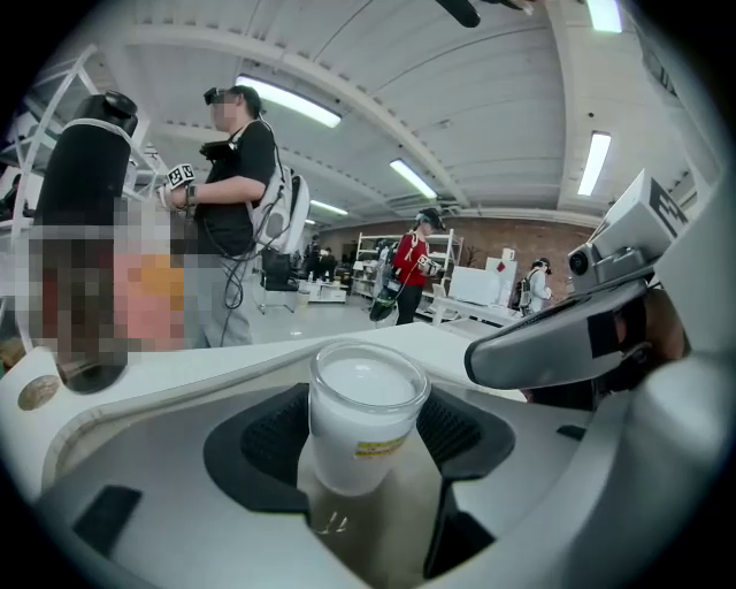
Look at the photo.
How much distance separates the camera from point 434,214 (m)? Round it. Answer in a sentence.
Point 434,214 is at a depth of 1.4 meters.

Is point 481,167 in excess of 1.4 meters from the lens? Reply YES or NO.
YES.

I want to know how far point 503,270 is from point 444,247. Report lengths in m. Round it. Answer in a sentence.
As the crow flies, point 503,270 to point 444,247 is 1.6 meters.

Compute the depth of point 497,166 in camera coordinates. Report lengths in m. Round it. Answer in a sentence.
The range from the camera to point 497,166 is 2.0 meters.

